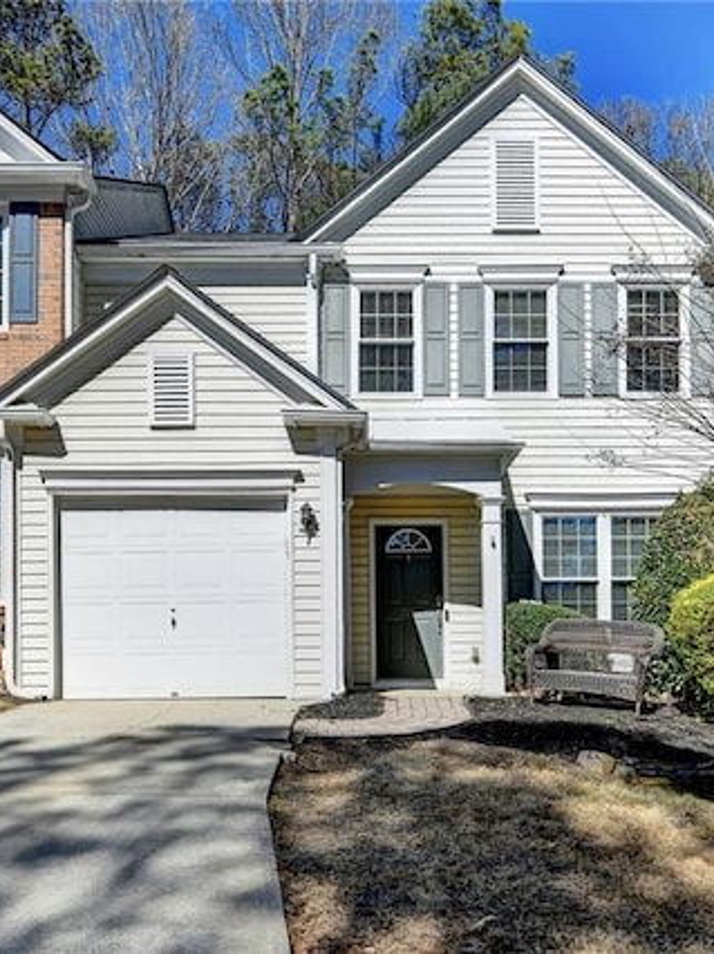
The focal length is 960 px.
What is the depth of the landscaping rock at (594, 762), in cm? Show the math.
Edge pixels: (576, 755), (617, 767)
Physical span ≈ 33.9 cm
Span in pixels = √((617 − 576)² + (767 − 755)²) = 43 px
Distance from the camera = focal length × physical span ÷ span in pixels = 960 × 33.9 ÷ 43 = 756.8 cm
